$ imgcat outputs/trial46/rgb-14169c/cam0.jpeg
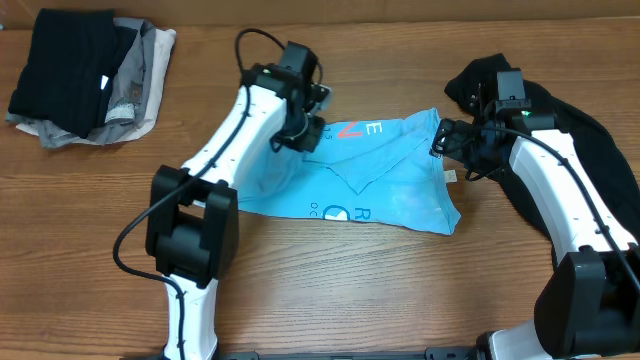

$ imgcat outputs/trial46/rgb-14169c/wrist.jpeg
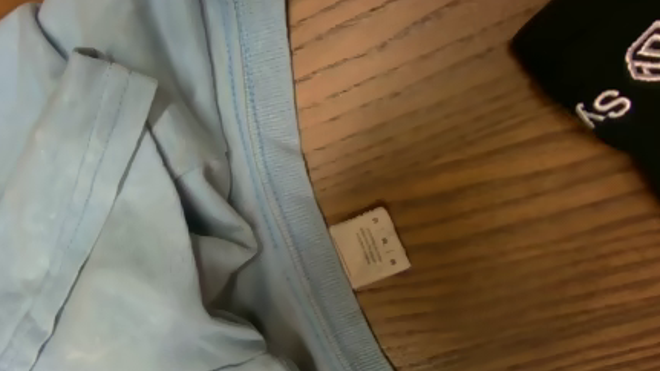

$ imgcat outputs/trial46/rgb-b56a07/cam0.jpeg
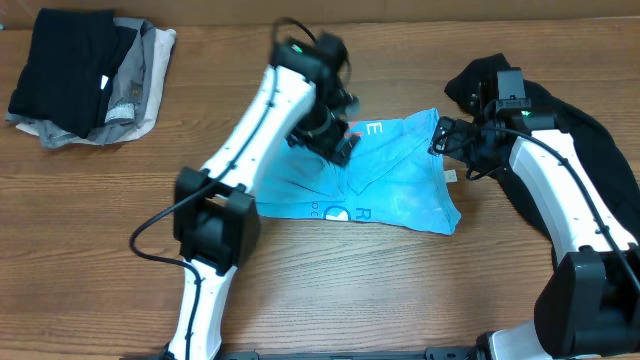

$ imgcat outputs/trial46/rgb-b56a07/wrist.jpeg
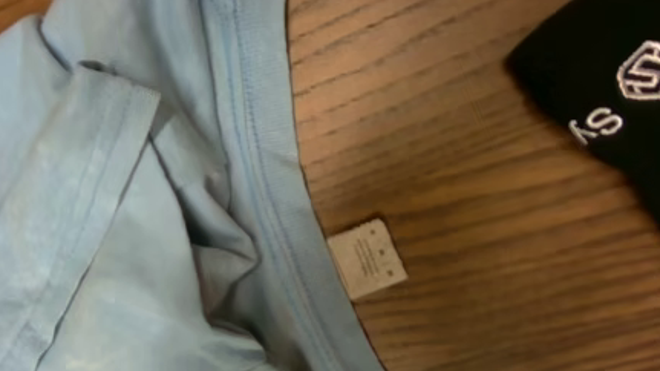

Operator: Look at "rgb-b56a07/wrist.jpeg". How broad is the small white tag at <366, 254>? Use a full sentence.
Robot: The small white tag at <366, 254> has a width of 2.3 centimeters.
